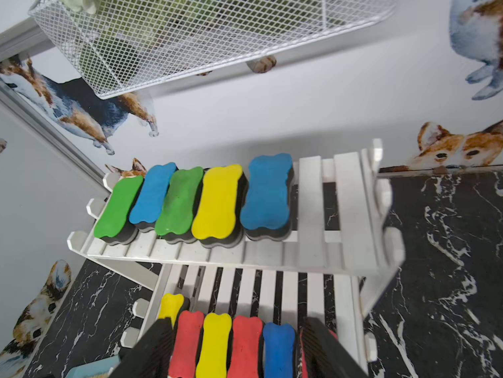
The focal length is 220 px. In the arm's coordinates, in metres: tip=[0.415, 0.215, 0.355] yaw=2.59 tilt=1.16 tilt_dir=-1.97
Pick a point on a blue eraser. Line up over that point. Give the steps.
Blue eraser: pixel (279, 335)
Spot straight below the gripper: (308, 375)
Gap right in the image ≈ -0.014 m
Gap up in the image ≈ 0.028 m
Image right, in the arm's axes = (cos(yaw), sin(yaw)) = (cos(2.59), sin(2.59)) = (-0.852, 0.524)
Image up, in the arm's axes = (-sin(yaw), cos(yaw)) = (-0.524, -0.852)
Move = gap right × image right + gap up × image up = -0.014 × (-0.852, 0.524) + 0.028 × (-0.524, -0.852) = (-0.003, -0.031) m
Goal = tip + move = (0.415, 0.215) + (-0.003, -0.031) = (0.412, 0.184) m
Length of the move = √((-0.003)² + (-0.031)²) = 0.031 m
Already lined up (within 0.02 m)? 0.031 ≥ 0.02, so no
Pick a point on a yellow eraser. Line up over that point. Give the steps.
Yellow eraser: pixel (211, 374)
Spot straight below the gripper: (308, 375)
Gap right in the image ≈ -0.096 m
Gap up in the image ≈ -0.005 m
Image right, in the arm's axes = (cos(yaw), sin(yaw)) = (cos(2.59), sin(2.59)) = (-0.852, 0.524)
Image up, in the arm's axes = (-sin(yaw), cos(yaw)) = (-0.524, -0.852)
Move = gap right × image right + gap up × image up = -0.096 × (-0.852, 0.524) + (-0.005) × (-0.524, -0.852) = (0.084, -0.046) m
Goal = tip + move = (0.415, 0.215) + (0.084, -0.046) = (0.499, 0.169) m
Length of the move = √(0.084² + (-0.046)²) = 0.096 m
Already lined up (within 0.02 m)? 0.096 ≥ 0.02, so no
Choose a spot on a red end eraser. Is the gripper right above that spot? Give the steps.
Red end eraser: pixel (182, 368)
Spot straight below the gripper: (308, 375)
Gap right in the image ≈ -0.135 m
Gap up in the image ≈ 0.000 m
Image right, in the arm's axes = (cos(yaw), sin(yaw)) = (cos(2.59), sin(2.59)) = (-0.852, 0.524)
Image up, in the arm's axes = (-sin(yaw), cos(yaw)) = (-0.524, -0.852)
Move = gap right × image right + gap up × image up = -0.135 × (-0.852, 0.524) + 0.000 × (-0.524, -0.852) = (0.115, -0.071) m
Goal = tip + move = (0.415, 0.215) + (0.115, -0.071) = (0.530, 0.144) m
Length of the move = √(0.115² + (-0.071)²) = 0.135 m
Lined up (within 0.02 m)? 0.135 ≥ 0.02, so no
